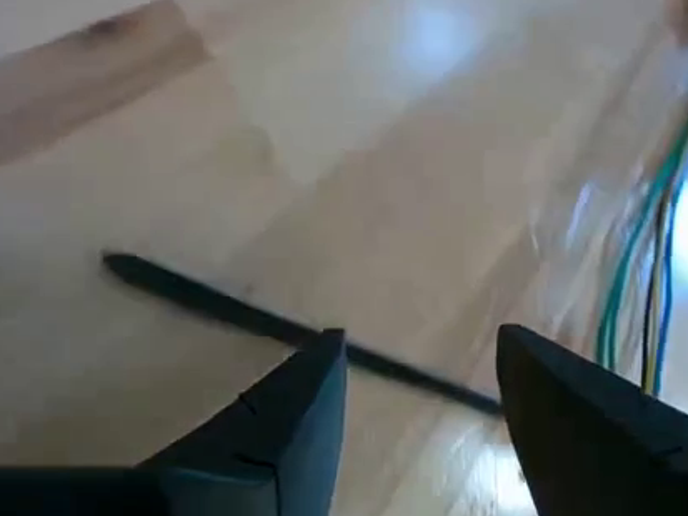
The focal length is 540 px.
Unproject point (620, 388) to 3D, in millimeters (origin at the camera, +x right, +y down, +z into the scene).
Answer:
(40, 19, 75)

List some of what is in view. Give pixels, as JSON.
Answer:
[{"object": "strip", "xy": [225, 310]}]

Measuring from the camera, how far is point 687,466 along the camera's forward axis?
0.05 metres

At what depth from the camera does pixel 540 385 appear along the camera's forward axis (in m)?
0.08

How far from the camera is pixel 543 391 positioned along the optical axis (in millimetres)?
81

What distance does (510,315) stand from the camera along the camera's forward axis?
15.7 centimetres

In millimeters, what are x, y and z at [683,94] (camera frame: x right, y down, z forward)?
(175, -85, 265)

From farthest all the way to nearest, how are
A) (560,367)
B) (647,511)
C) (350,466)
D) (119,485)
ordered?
(350,466) > (560,367) > (647,511) > (119,485)

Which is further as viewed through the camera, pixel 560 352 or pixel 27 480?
pixel 560 352

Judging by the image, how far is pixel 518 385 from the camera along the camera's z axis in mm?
91

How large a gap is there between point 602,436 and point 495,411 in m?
0.09

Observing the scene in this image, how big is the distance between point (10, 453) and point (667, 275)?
24.8 cm

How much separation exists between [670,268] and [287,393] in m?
0.23

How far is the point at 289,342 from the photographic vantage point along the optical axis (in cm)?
11.1

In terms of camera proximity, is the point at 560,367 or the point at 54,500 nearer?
the point at 54,500

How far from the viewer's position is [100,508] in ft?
0.12

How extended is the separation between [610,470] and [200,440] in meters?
0.05

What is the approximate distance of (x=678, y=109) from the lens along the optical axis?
258mm
